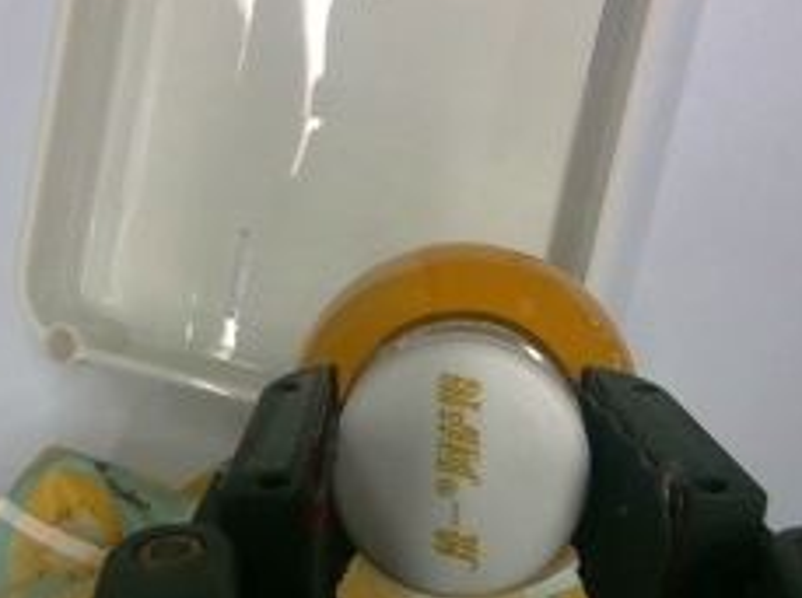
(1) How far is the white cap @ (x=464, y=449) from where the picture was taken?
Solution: 0.091 m
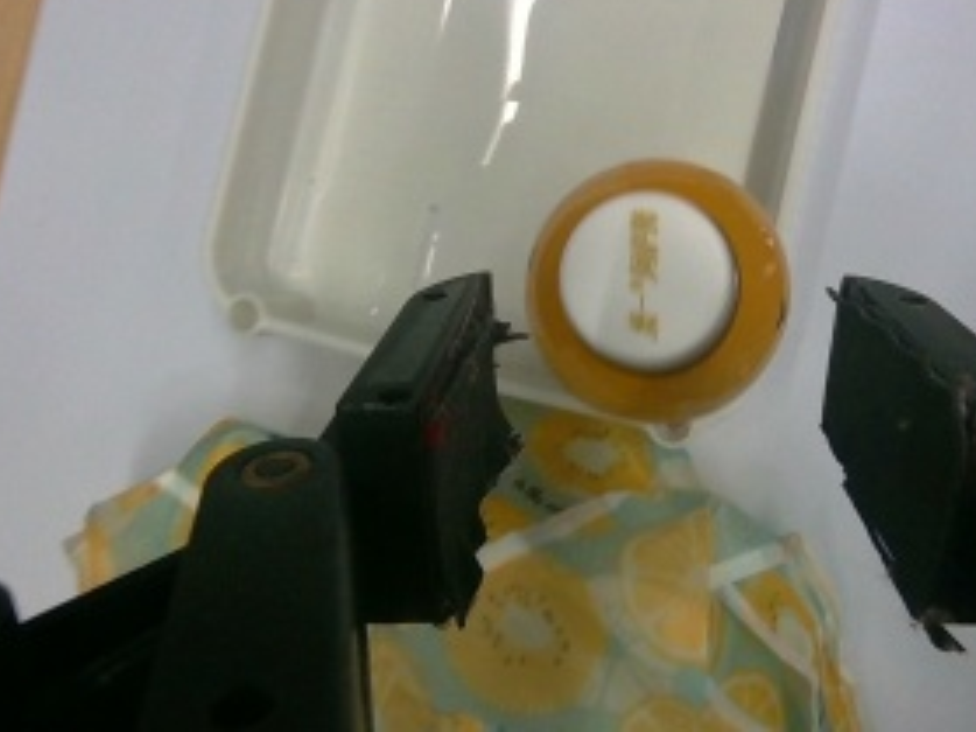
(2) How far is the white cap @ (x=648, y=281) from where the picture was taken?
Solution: 0.129 m
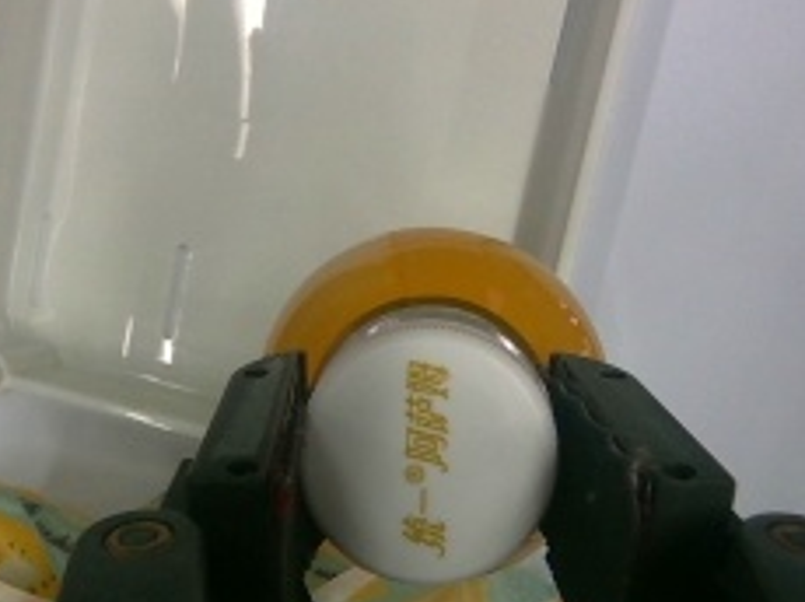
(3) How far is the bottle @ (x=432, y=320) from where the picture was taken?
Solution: 0.094 m
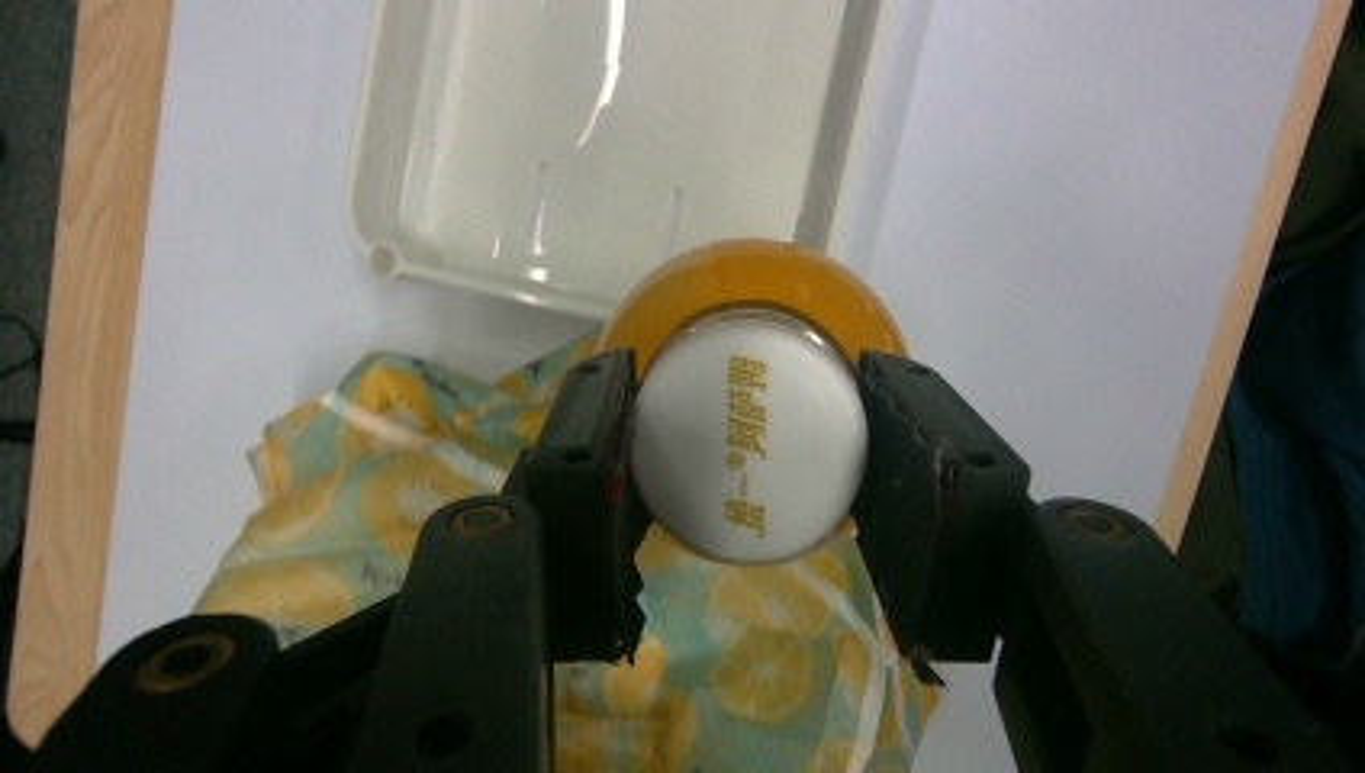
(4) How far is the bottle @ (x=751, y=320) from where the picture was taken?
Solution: 0.093 m
